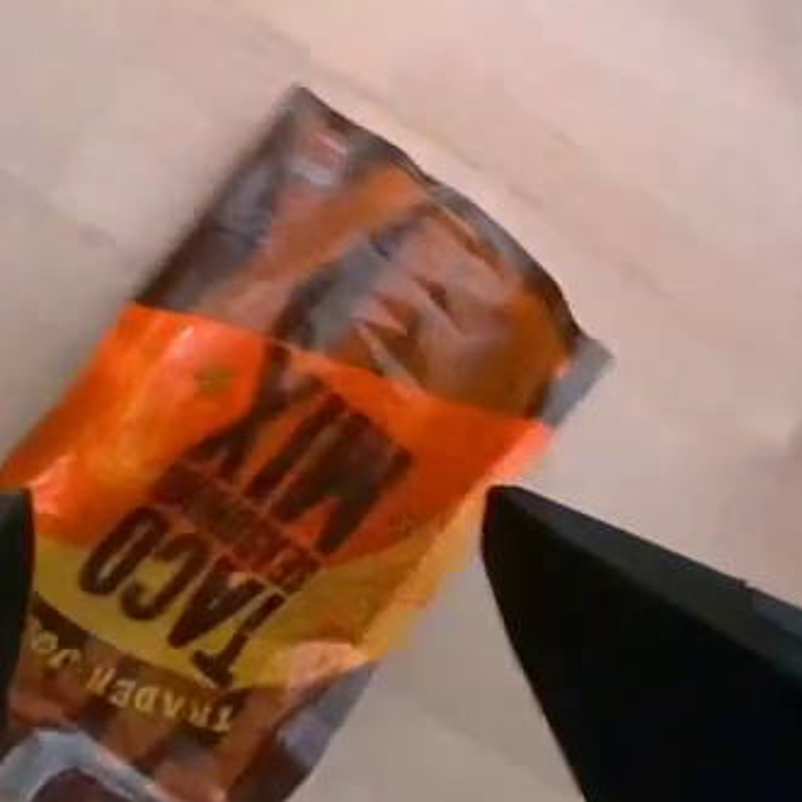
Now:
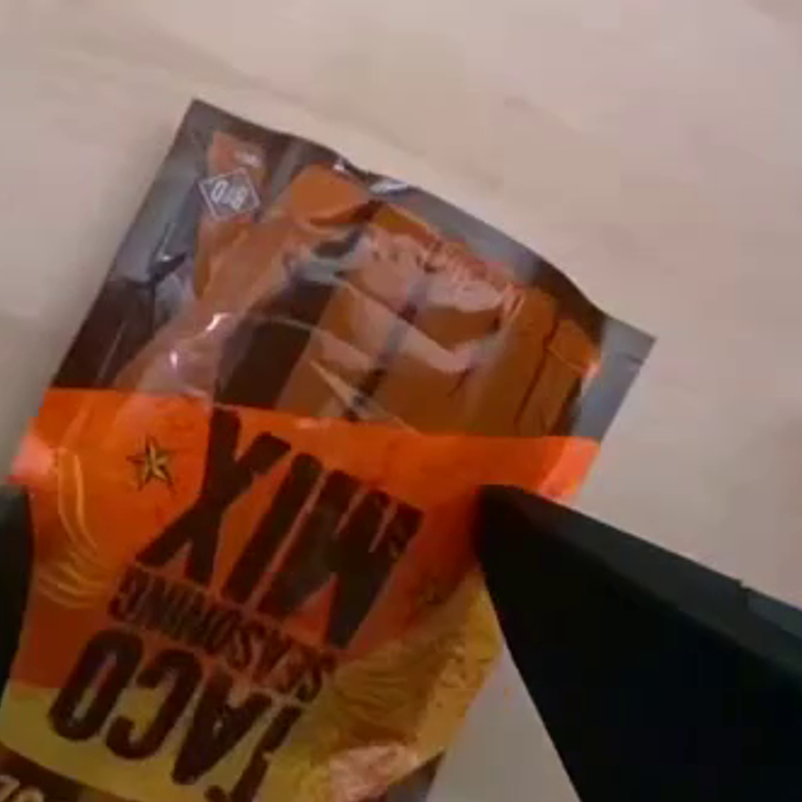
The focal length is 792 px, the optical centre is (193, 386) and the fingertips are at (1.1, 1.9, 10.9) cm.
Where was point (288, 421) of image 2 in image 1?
[327, 364]
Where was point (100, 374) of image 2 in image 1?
[178, 297]
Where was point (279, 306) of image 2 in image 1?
[339, 271]
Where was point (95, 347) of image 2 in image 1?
[183, 277]
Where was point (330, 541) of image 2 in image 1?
[340, 468]
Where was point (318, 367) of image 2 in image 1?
[362, 326]
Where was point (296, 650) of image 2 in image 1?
[292, 550]
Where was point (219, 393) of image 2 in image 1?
[276, 332]
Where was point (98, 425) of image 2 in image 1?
[169, 340]
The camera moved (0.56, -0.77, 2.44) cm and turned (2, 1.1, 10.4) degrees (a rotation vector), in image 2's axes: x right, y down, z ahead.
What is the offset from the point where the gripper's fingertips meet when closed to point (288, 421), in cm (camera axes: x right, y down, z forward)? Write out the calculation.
In image 1: (327, 364)
Lens distortion: small
With the camera's turn undone = (327, 364) rotated by (-2, -1.1, -10.4) degrees = (308, 369)
Parallax in y = 369 - 421 = -52 px
Pixels from centre = 369 - 386 = -17 px
Depth = (focal length * move down - pixels from centre * move ahead) / parallax = (792 * (-0.77) - (-17) * 2.44) / (-52) = (-609.84 - (-41.48)) / (-52) = -568.36 / (-52) = 10.9 cm
Right of the camera = (x - centre x) * depth / focal length = (288 - 193) * 10.9 / 792 = 1.3 cm
Down from the camera = (y - centre y) * depth / focal length = (421 - 386) * 10.9 / 792 = 0.5 cm
From the fingertips = (right, down, depth) - fingertips = (1.3, 0.5, 10.9) - (1.1, 1.9, 10.9) = (0.2, -1.4, 0.0) cm
Would closing now pinch that exact spot? maybe
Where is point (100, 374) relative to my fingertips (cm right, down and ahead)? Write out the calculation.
In image 1: (178, 297)
Lens distortion: small
With the camera's turn undone = (178, 297) rotated by (-2, -1.1, -10.4) degrees = (150, 330)
Parallax in x = 150 - 100 = 50 px
Pixels from centre = 150 - 193 = -43 px
Depth = (focal length * move right - pixels from centre * move ahead) / parallax = (792 * 0.56 - (-43) * 2.44) / 50 = (443.52 - (-104.92)) / 50 = 548.44 / 50 = 11.0 cm
Right of the camera = (x - centre x) * depth / focal length = (100 - 193) * 11.0 / 792 = -1.3 cm
Down from the camera = (y - centre y) * depth / focal length = (374 - 386) * 11.0 / 792 = -0.2 cm
From the fingertips = (right, down, depth) - fingertips = (-1.3, -0.2, 11.0) - (1.1, 1.9, 10.9) = (-2.4, -2.1, 0.1) cm
Would closing now pinch that exact spot? no
